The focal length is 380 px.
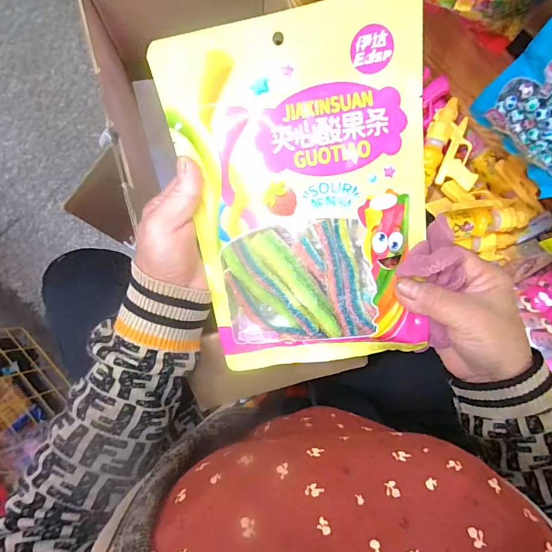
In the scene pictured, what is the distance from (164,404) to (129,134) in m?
0.28

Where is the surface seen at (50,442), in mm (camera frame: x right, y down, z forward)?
(-168, 124, 278)

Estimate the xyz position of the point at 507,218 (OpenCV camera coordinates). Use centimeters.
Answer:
(43.9, -10.8, 72.2)

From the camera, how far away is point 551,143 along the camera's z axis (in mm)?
454

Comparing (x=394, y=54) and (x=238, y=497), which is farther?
(x=394, y=54)

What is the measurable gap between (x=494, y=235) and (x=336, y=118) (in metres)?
0.64

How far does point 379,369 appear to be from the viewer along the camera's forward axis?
394mm

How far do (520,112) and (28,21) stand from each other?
3.607ft

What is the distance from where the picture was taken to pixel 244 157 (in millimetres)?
270

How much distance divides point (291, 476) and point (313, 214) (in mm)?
169

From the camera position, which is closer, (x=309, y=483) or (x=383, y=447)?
(x=309, y=483)

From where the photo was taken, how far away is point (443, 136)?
0.76 meters

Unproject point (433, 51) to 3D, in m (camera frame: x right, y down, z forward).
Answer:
(0.293, -0.417, 0.720)

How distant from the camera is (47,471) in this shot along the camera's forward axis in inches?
10.68

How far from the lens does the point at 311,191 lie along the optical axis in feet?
0.88

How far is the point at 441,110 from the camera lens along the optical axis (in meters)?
0.76

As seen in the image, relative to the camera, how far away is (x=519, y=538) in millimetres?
178

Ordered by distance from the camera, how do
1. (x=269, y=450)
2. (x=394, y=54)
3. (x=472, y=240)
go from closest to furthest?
(x=269, y=450) < (x=394, y=54) < (x=472, y=240)

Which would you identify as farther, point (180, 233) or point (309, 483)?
point (180, 233)

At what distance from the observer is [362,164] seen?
0.26 meters

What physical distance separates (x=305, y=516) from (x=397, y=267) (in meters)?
0.17

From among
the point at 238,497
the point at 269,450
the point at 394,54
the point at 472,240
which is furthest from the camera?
the point at 472,240

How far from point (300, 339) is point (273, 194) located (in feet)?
0.38
